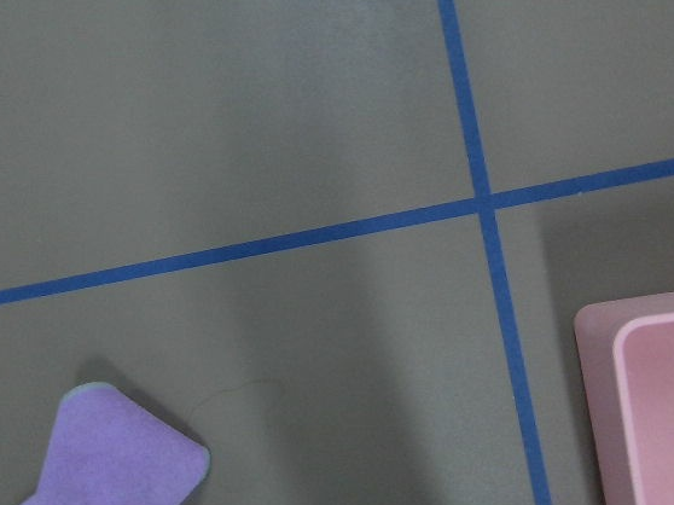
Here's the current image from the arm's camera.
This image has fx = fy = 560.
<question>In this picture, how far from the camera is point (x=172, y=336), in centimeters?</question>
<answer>approximately 39.1cm</answer>
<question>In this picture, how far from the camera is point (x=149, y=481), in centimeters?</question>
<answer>approximately 36.1cm</answer>
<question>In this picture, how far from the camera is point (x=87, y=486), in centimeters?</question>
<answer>approximately 35.7cm</answer>
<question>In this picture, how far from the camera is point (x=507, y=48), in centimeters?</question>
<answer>approximately 35.1cm</answer>
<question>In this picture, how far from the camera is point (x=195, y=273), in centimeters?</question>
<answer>approximately 38.6cm</answer>
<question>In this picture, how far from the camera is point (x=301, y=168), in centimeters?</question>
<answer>approximately 37.3cm</answer>
